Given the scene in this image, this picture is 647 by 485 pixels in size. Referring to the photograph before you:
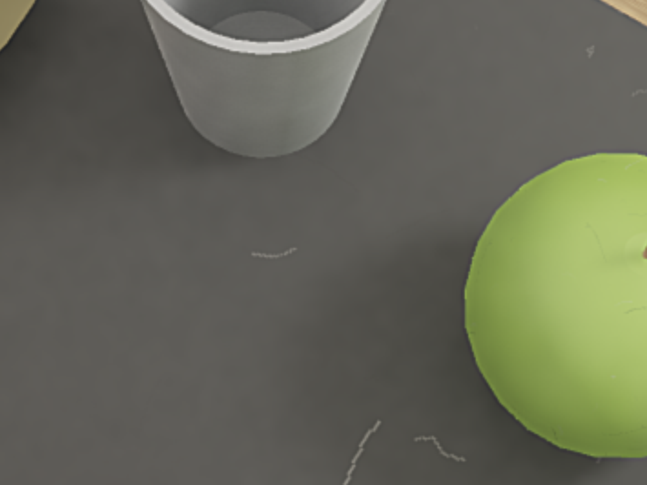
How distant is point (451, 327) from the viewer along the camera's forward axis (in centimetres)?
46.3

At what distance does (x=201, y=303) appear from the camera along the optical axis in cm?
46.3

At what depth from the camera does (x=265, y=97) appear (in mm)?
430

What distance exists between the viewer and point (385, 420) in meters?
0.453

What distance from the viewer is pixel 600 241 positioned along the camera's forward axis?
1.304 feet

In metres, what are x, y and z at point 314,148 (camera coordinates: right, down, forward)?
(-0.003, -0.027, 0.482)

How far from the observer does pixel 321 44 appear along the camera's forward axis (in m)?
0.402

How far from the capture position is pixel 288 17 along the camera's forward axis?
1.617 ft

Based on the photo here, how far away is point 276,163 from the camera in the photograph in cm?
48.0

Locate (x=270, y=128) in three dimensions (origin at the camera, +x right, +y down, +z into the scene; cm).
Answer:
(-1.4, -3.1, 45.5)

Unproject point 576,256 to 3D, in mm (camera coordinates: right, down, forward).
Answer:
(61, 3, 397)

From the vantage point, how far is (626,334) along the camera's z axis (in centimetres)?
39.2
